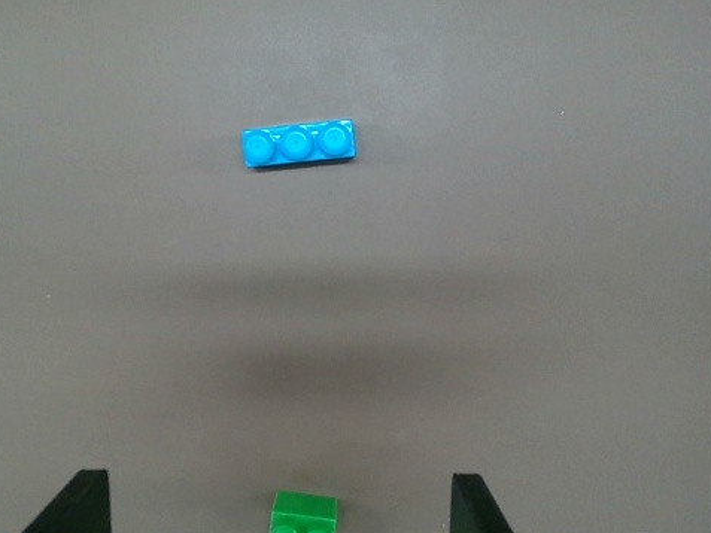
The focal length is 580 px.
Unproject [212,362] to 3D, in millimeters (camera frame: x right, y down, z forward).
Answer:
(-141, 94, 558)

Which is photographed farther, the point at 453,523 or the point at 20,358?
the point at 20,358

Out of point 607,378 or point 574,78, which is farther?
point 607,378

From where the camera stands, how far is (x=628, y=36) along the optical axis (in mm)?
511

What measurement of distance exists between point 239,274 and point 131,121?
171 mm

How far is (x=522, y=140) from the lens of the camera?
526 mm

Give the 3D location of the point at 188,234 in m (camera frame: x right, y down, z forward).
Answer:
(-0.157, -0.030, 0.534)

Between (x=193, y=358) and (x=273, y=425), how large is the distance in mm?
104

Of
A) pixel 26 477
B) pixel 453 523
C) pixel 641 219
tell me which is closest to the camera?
pixel 453 523

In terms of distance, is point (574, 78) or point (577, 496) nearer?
point (574, 78)

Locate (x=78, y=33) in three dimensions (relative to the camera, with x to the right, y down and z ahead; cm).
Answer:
(-24.7, -20.8, 49.8)

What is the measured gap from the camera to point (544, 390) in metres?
0.57

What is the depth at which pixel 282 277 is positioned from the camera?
544 mm

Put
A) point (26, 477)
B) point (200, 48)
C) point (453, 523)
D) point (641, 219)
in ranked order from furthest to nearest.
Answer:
point (26, 477)
point (641, 219)
point (200, 48)
point (453, 523)

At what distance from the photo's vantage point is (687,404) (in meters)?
0.58

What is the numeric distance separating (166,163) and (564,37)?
14.54 inches

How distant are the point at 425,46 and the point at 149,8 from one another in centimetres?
24.5

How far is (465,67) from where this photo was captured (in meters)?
0.51

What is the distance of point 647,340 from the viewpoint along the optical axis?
56.4 cm

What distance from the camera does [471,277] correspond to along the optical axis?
0.55m

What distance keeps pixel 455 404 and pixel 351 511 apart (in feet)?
0.51

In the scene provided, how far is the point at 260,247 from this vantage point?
21.18 inches

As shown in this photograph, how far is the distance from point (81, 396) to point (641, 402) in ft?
1.81
